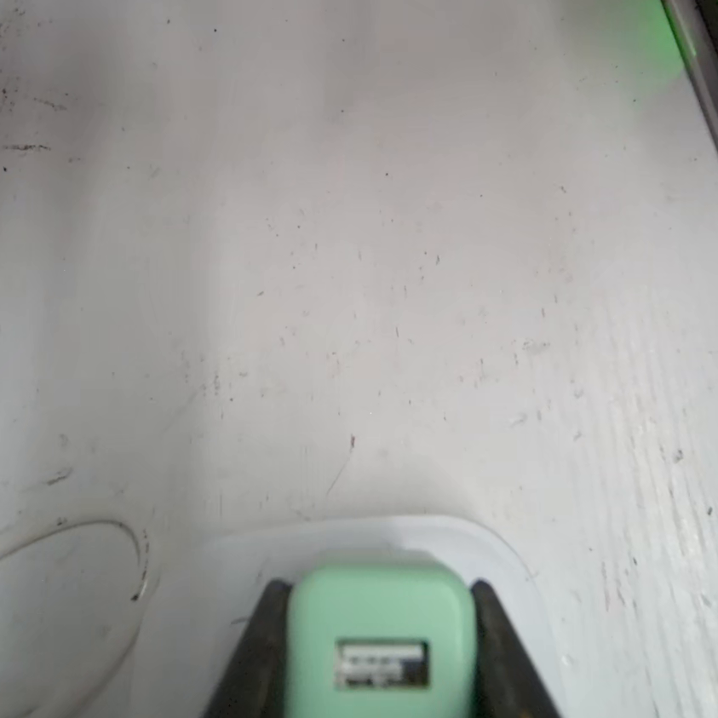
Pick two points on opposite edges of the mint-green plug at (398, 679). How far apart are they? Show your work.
Physical size ~ 2.4 cm
Edges: (286, 679), (473, 679)
Size in pixels = 473 - 286 = 187 px
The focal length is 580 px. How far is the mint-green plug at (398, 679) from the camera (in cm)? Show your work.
Distance from the camera = focal length * physical size / size in pixels = 580 * 2.4 / 187 = 7.4 cm
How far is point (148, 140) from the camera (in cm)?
22.8
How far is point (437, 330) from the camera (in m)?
0.185
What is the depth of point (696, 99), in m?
0.206
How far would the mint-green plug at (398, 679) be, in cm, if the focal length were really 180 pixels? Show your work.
Distance from the camera = focal length * physical size / size in pixels = 180 * 2.4 / 187 = 2.3 cm
